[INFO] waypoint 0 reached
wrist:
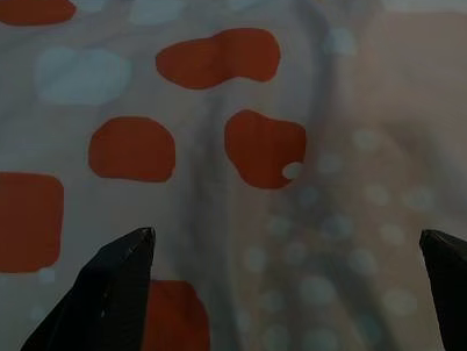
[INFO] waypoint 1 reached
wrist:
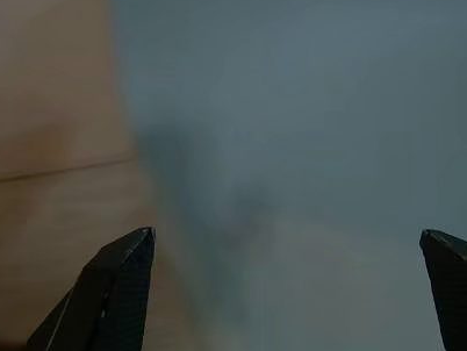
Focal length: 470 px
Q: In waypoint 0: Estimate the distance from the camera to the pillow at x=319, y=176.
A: approx. 8.8 inches
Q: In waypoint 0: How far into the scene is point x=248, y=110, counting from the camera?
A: approx. 9.9 inches
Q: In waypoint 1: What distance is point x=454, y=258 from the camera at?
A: approx. 3.7 inches
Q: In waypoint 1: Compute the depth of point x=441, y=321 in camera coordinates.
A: approx. 3.9 inches
